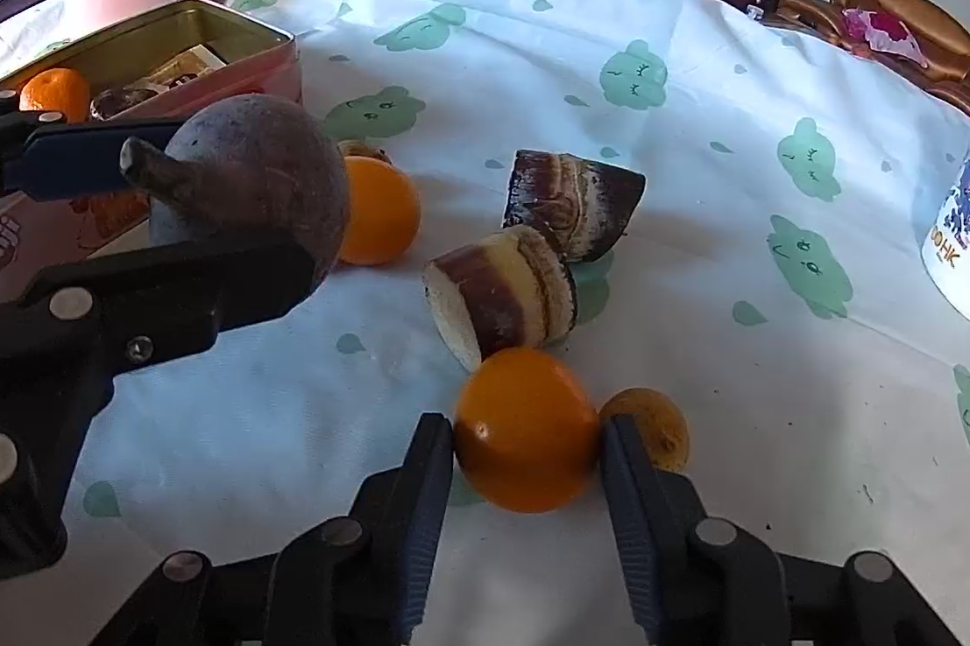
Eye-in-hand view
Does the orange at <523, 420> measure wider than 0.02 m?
Yes.
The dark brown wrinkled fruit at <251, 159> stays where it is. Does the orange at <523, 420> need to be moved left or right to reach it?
left
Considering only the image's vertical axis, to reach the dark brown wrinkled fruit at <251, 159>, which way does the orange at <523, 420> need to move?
up
